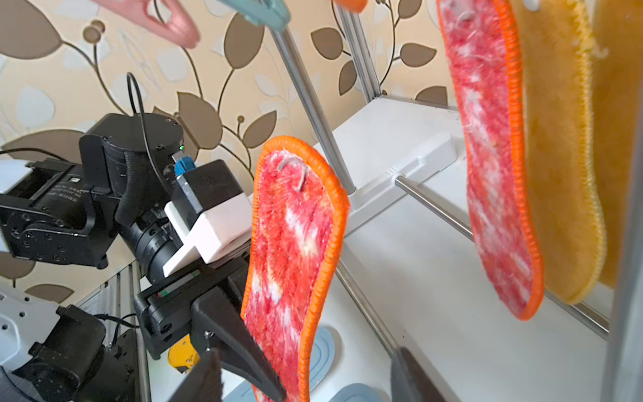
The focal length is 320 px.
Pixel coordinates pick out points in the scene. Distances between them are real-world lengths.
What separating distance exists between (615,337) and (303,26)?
0.76 metres

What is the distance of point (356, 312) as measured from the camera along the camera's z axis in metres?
0.43

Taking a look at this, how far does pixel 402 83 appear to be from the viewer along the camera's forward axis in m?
0.78

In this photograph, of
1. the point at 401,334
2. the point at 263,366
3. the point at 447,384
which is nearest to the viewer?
the point at 263,366

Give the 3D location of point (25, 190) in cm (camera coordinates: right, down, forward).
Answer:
(-25.5, -0.9, 26.0)

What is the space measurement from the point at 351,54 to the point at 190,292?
0.76m

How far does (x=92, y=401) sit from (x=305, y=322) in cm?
48.1

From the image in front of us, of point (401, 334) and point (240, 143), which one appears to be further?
point (240, 143)

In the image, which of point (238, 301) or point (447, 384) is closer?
point (238, 301)

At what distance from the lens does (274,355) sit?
0.20 metres

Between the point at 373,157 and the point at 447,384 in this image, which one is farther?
the point at 373,157

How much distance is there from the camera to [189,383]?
8.0cm

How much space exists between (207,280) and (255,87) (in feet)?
1.96

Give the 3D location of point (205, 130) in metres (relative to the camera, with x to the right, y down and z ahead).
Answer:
(-0.268, -0.154, 0.719)

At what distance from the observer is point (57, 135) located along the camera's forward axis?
58.3 cm

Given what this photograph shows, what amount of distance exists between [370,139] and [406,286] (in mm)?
364

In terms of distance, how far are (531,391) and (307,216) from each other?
0.30 metres

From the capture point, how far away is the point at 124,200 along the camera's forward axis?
0.787 ft

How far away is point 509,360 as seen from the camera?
1.080ft

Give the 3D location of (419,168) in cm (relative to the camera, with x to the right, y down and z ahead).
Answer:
(15.7, -5.0, 53.0)

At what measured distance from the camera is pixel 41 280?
674 mm

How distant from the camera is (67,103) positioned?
57.5 centimetres

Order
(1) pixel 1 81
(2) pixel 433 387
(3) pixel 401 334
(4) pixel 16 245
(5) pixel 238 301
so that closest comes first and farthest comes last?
(2) pixel 433 387 → (5) pixel 238 301 → (4) pixel 16 245 → (3) pixel 401 334 → (1) pixel 1 81
